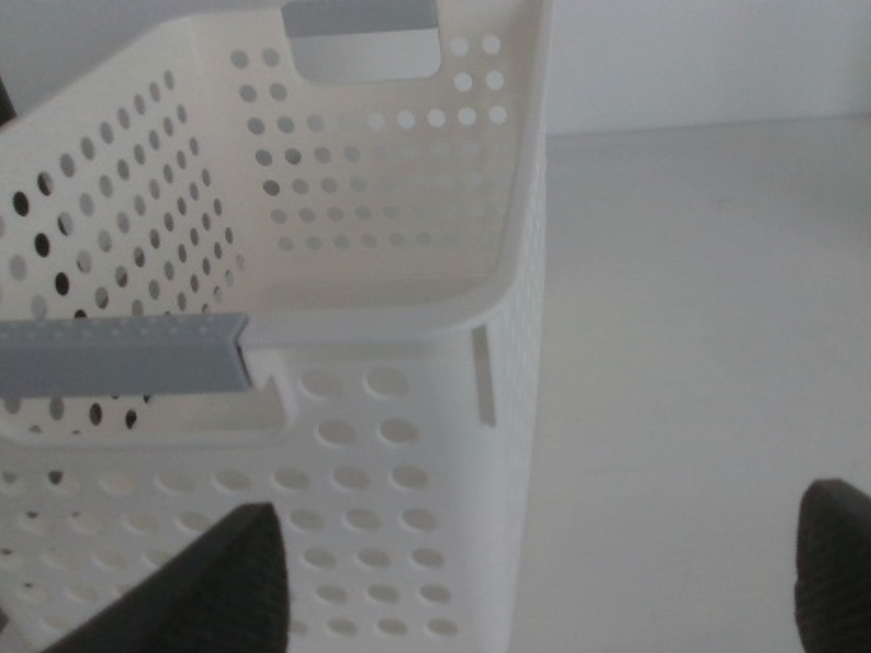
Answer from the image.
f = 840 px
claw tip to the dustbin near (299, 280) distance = 363 mm
